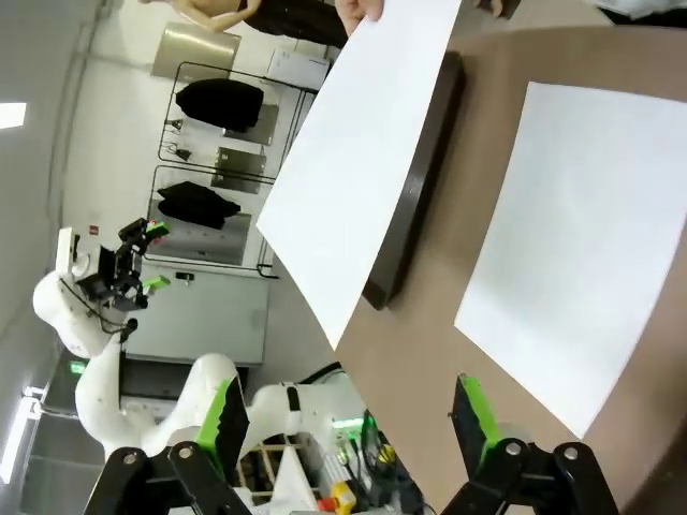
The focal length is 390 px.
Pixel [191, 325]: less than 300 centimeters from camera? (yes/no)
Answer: no
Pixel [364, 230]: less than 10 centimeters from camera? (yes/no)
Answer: no
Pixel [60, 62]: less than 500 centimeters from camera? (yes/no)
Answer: yes
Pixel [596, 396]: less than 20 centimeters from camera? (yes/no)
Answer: no
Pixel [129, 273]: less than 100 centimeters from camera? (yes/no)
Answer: yes
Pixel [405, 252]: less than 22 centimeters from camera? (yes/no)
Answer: no
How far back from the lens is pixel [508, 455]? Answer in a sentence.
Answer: Looking through the camera, pixel [508, 455] is about 8.4 centimeters away.
